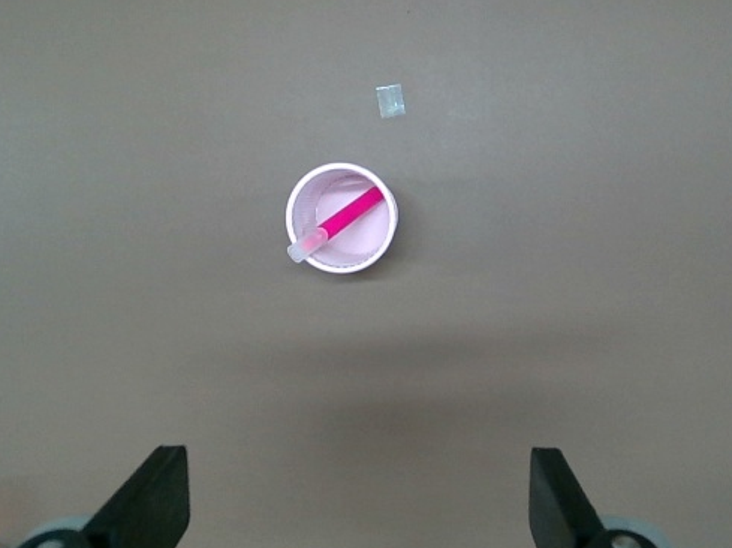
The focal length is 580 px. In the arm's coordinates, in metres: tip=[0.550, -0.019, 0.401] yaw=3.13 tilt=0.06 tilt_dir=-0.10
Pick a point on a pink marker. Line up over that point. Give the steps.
Pink marker: at (306, 246)
Spot straight below the gripper: (412, 270)
Error right in the image ≈ -0.082 m
Error up in the image ≈ 0.034 m
Image right, in the arm's axes = (cos(yaw), sin(yaw)) = (cos(3.13), sin(3.13)) = (-1.000, 0.012)
Image up, in the arm's axes = (-sin(yaw), cos(yaw)) = (-0.012, -1.000)
Move = error right · image right + error up · image up = -0.082 · (-1.000, 0.012) + 0.034 · (-0.012, -1.000) = (0.082, -0.035) m
Target = tip + move = (0.550, -0.019) + (0.082, -0.035) = (0.632, -0.054) m
Length of the move = √(0.082² + (-0.035)²) = 0.089 m
Lined up before moving (within 0.02 m)? 0.089 ≥ 0.02, so no
